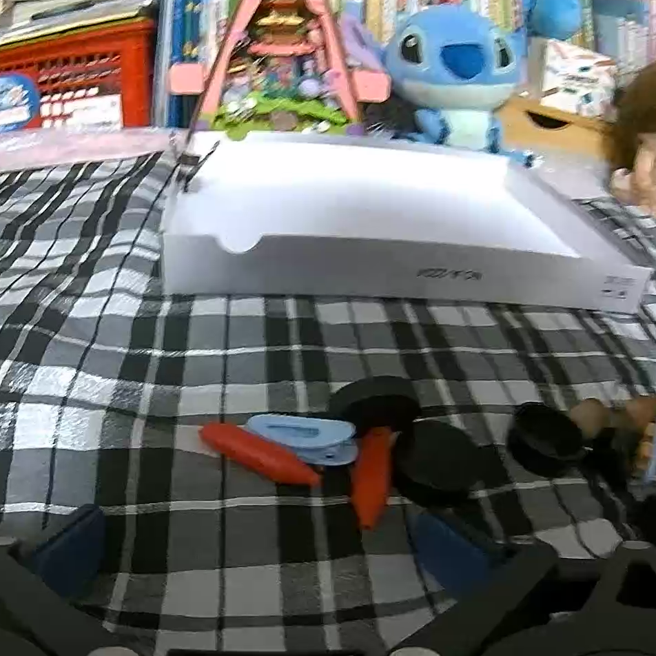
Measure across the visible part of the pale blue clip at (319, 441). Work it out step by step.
Actual size ≈ 3.7 cm
Opposite edges: (252, 433), (357, 446)
Size in pixels = √((357 − 252)² + (446 − 433)²) = 106 px
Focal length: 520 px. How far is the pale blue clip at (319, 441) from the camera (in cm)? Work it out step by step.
Distance = focal length × actual size / size in pixels = 520 × 3.7 / 106 = 18.2 cm
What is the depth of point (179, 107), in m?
0.532
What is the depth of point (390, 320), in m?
0.248
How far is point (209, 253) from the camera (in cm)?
23.9
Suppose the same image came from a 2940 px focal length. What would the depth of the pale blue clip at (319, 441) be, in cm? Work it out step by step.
Distance = focal length × actual size / size in pixels = 2940 × 3.7 / 106 = 102.6 cm
